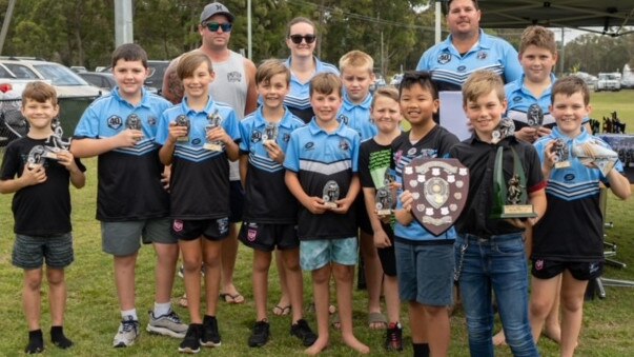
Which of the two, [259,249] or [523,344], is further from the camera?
[259,249]

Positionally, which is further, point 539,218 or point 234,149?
point 234,149

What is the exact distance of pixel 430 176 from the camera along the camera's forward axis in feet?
10.4

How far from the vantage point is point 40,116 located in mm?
4039

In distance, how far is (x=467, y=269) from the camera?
10.9ft

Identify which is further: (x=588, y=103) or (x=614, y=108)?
(x=614, y=108)

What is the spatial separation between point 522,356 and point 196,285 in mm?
2091

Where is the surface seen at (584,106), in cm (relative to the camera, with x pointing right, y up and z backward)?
(140, 37, -360)

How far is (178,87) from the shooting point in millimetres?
4863

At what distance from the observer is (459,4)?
4.37 m

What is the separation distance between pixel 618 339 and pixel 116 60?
12.2 feet

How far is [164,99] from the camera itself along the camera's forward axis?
14.6 feet

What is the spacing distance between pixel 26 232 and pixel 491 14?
240 inches

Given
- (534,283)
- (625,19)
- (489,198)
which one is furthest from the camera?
(625,19)

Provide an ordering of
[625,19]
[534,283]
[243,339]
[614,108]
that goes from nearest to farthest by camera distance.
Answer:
[534,283], [243,339], [625,19], [614,108]

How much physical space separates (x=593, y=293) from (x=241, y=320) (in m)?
2.77

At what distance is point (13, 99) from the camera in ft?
44.2

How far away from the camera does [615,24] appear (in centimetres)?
879

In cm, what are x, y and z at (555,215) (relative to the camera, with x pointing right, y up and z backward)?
(127, -20, -365)

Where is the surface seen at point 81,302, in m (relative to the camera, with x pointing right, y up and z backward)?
(-1.82, -0.96, -5.32)

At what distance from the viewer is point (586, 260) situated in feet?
11.8

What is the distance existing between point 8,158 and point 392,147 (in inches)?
88.3

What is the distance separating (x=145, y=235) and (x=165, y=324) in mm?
635
